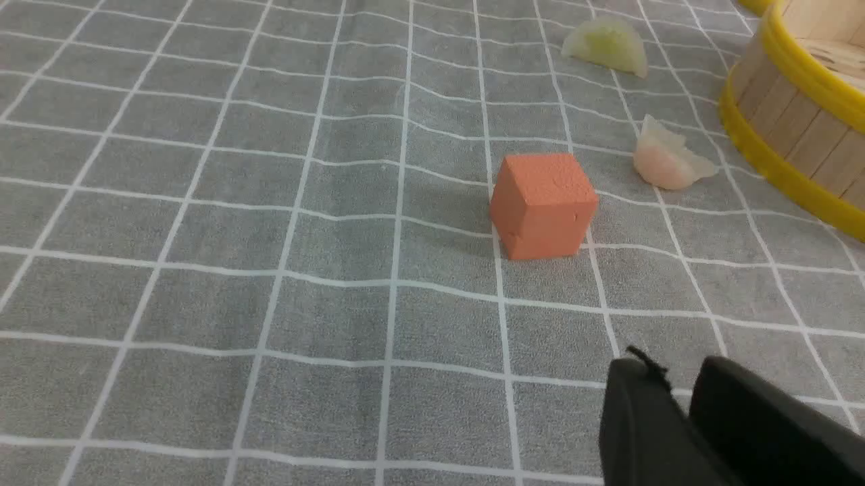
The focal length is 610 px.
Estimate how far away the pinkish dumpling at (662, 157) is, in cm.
35.1
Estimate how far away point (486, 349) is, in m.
0.25
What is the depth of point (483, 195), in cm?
32.4
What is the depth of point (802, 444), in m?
0.09
